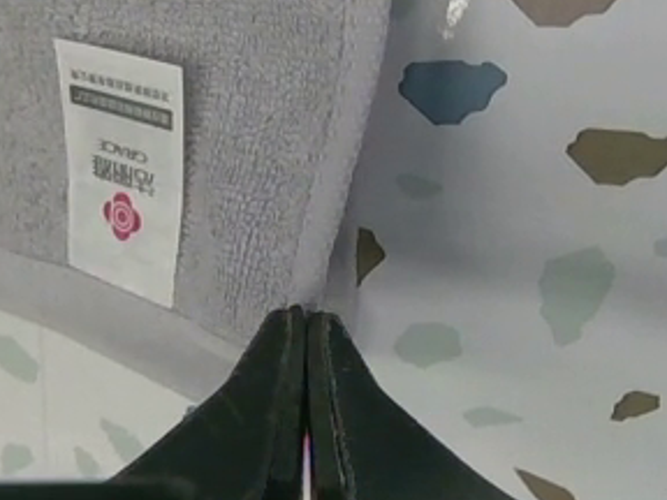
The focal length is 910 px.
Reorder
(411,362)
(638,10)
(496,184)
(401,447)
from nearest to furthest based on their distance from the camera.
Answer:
(401,447), (638,10), (496,184), (411,362)

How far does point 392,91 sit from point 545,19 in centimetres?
3.0

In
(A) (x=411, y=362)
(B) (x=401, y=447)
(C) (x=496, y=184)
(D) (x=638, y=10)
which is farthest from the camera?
(A) (x=411, y=362)

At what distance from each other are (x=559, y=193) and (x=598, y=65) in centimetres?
2.5

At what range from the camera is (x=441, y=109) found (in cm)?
16.4

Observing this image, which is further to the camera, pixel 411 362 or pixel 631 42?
pixel 411 362

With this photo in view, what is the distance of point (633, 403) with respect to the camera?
18.2 cm

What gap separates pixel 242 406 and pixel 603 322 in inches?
3.78

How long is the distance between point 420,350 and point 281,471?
0.109m

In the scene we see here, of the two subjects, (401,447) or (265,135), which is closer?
(401,447)

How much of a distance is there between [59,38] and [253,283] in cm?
6.3

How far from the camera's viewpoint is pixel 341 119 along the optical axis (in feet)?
0.543

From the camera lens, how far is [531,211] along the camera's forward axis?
169 mm

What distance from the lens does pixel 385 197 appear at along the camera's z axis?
0.578 ft

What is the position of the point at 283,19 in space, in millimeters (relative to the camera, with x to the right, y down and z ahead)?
(-9, -41, 160)

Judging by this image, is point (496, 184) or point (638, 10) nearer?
point (638, 10)

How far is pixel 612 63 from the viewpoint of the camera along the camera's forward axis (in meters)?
0.151

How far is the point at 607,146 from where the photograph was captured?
15.8 cm

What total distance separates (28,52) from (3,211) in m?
0.041

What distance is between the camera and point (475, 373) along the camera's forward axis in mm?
190

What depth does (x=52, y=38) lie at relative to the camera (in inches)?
7.03

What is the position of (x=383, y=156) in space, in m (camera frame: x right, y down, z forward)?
(0.009, -0.018, 0.172)

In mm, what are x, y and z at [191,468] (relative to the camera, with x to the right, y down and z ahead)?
(-13, 20, 84)
